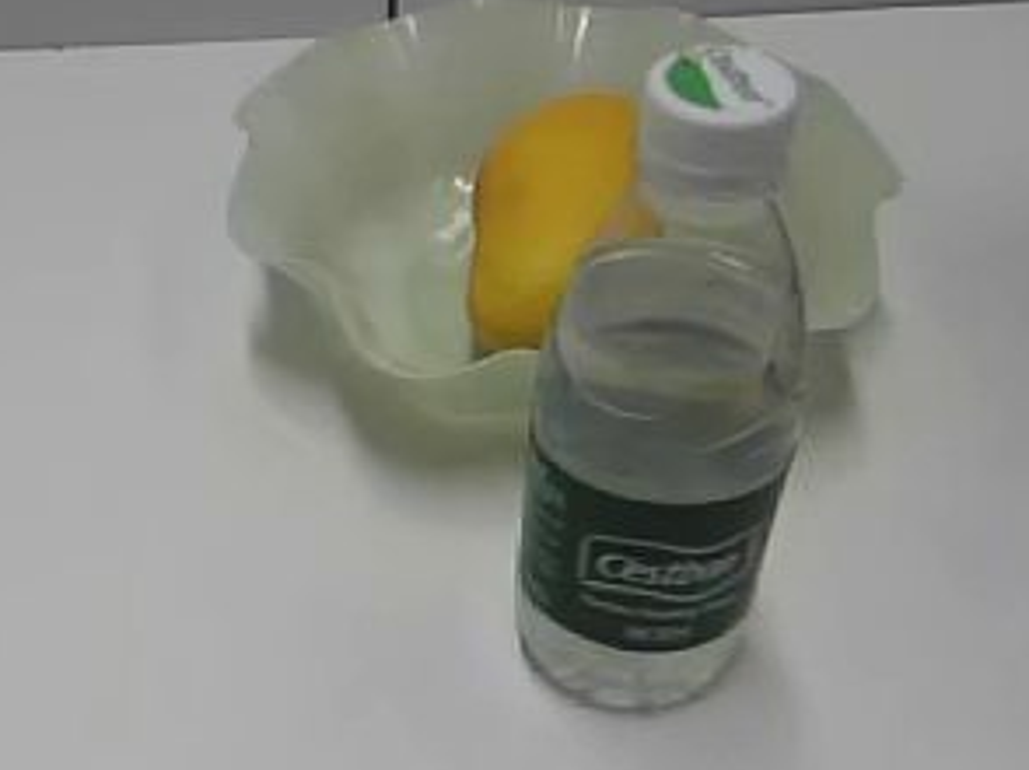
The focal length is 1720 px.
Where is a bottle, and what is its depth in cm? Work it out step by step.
Position in the image: (670, 386)
Endpoints: (539, 363), (800, 390)
Size in the image = √((800 - 539)² + (390 - 363)²) = 262 px
Physical size ≈ 6.0 cm
Depth = focal length × physical size / size in the image = 1720 × 6.0 / 262 = 39.4 cm
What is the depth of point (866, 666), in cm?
47.2
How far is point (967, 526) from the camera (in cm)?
50.9
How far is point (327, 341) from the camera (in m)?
0.57
